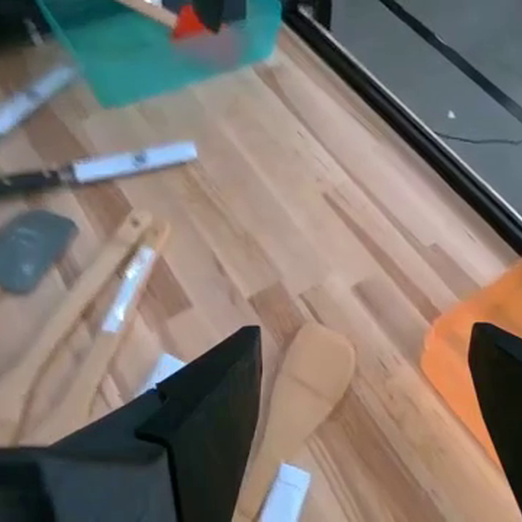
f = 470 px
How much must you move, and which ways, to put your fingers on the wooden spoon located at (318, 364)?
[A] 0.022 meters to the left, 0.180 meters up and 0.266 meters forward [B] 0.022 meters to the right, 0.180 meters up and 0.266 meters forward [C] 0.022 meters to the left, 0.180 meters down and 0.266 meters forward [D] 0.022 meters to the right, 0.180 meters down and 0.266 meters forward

C

